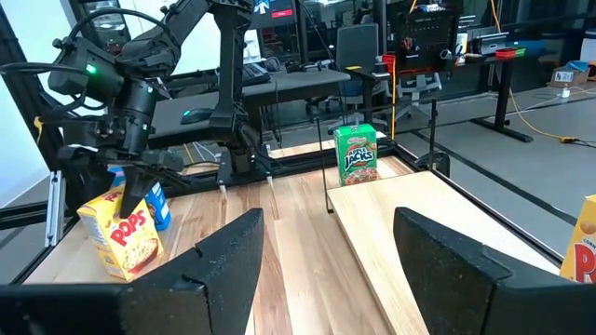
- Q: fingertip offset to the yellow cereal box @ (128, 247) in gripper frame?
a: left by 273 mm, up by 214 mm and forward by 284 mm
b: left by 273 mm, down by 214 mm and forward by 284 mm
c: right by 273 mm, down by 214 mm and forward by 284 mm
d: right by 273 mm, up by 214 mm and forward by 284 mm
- b
